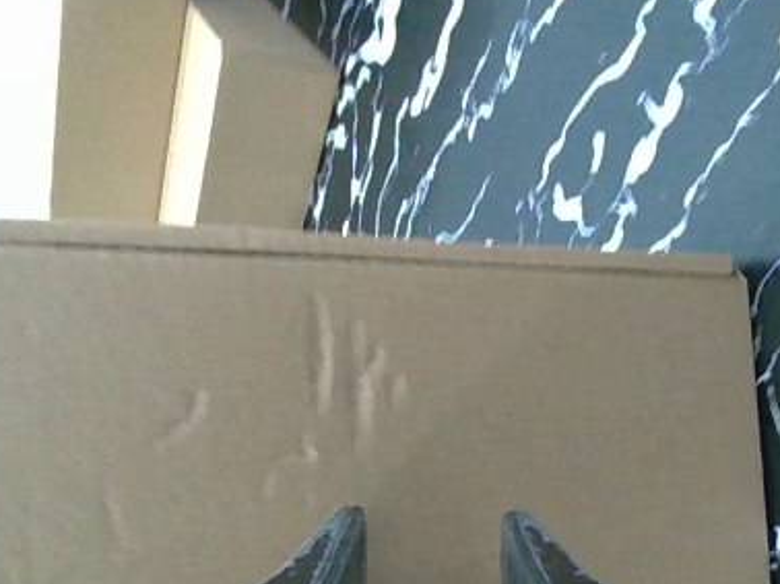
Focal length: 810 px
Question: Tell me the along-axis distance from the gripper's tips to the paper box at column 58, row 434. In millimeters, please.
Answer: Approx. 8 millimeters

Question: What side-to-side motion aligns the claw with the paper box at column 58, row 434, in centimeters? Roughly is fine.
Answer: 7 centimeters left

